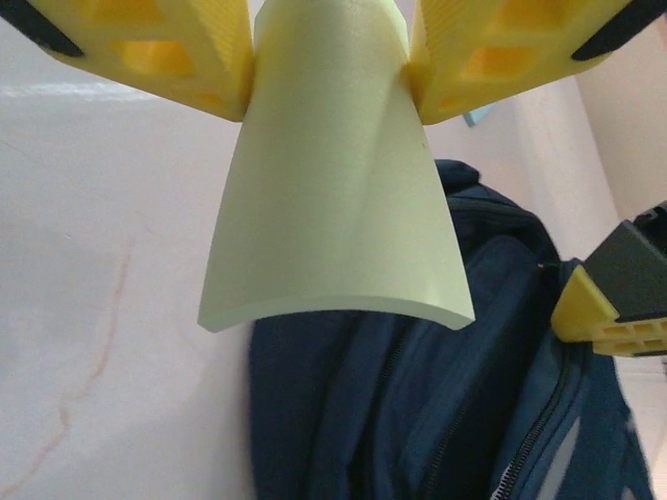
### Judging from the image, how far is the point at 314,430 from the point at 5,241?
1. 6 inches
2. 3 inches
1

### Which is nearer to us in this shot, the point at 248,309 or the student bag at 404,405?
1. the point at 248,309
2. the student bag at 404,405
1

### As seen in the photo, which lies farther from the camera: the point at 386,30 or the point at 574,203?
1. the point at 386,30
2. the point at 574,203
2

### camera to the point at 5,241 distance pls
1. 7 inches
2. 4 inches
1

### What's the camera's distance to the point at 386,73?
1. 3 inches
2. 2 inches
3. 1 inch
1

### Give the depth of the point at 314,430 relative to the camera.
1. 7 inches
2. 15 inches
1

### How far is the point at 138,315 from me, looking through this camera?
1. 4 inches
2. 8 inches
2

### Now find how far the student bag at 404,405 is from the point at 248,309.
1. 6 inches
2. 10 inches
1

